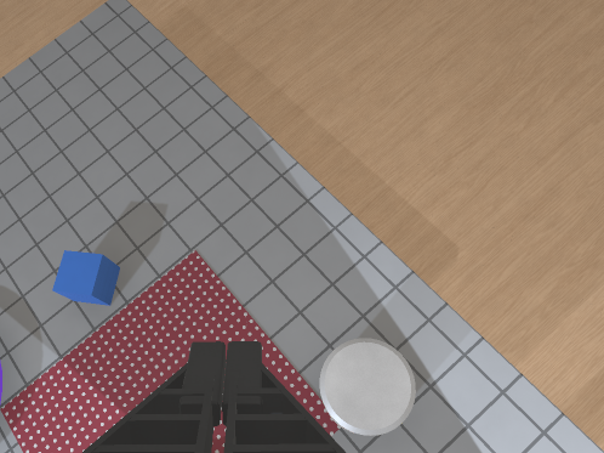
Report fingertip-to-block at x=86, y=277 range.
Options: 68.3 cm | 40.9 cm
40.9 cm
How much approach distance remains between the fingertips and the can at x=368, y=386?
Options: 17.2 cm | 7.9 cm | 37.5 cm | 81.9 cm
17.2 cm
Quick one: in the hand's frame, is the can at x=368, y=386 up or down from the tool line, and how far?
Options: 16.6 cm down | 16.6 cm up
16.6 cm down
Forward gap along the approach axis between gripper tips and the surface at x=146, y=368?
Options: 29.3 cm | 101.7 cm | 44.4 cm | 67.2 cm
29.3 cm
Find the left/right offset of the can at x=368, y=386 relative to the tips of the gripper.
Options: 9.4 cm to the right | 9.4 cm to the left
9.4 cm to the right
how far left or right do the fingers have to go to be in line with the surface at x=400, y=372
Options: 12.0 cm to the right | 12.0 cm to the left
12.0 cm to the right
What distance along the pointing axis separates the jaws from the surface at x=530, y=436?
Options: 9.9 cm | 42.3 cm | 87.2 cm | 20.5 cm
20.5 cm
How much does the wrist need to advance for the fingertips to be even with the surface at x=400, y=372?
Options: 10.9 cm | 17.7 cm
17.7 cm
